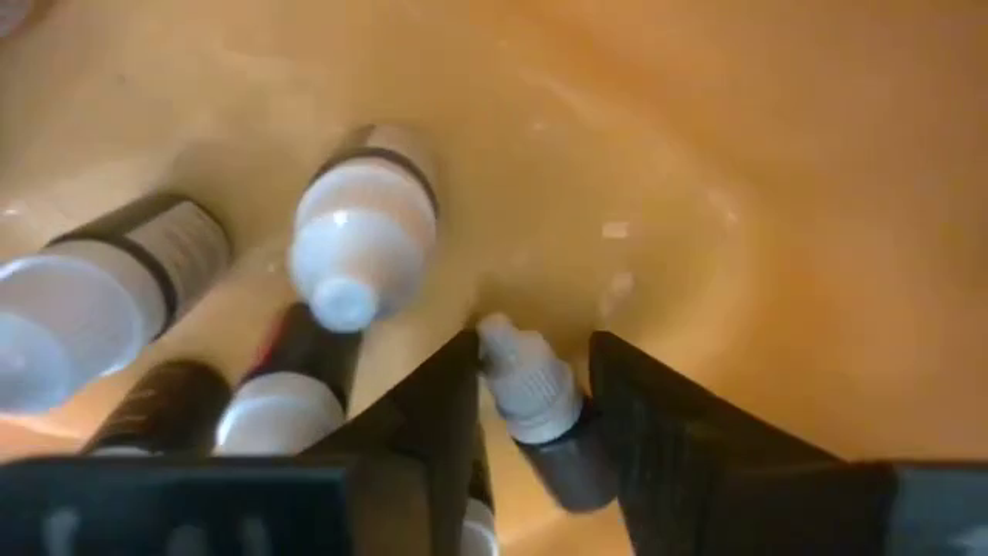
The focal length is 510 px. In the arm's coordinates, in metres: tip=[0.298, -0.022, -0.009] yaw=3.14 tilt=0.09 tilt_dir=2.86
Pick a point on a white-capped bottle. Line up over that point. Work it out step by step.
White-capped bottle: pixel (533, 393)
Where the gripper would land: (541, 361)
Gap right in the image ≈ -0.004 m
Gap up in the image ≈ 0.003 m
Image right, in the arm's axes = (cos(yaw), sin(yaw)) = (cos(3.14), sin(3.14)) = (-1.000, 0.002)
Image up, in the arm's axes = (-sin(yaw), cos(yaw)) = (-0.002, -1.000)
Move = gap right × image right + gap up × image up = -0.004 × (-1.000, 0.002) + 0.003 × (-0.002, -1.000) = (0.004, -0.003) m
Goal = tip + move = (0.298, -0.022) + (0.004, -0.003) = (0.302, -0.025) m
Distance to move = √(0.004² + (-0.003)²) = 0.005 m
Already lined up (within 0.02 m)? 0.005 < 0.02, so yes
